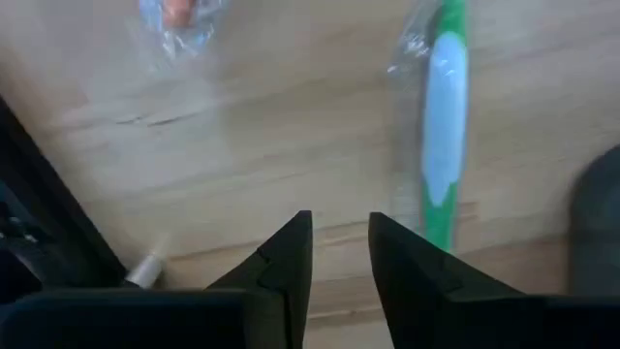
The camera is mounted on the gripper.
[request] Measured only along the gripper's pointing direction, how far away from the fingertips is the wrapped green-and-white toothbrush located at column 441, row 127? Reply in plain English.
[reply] Along where the gripper points, the separation between its tips and the wrapped green-and-white toothbrush located at column 441, row 127 is 10 mm.
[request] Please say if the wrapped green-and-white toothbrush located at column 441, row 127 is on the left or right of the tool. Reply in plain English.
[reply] To center on the wrapped green-and-white toothbrush located at column 441, row 127, the arm must translate right.
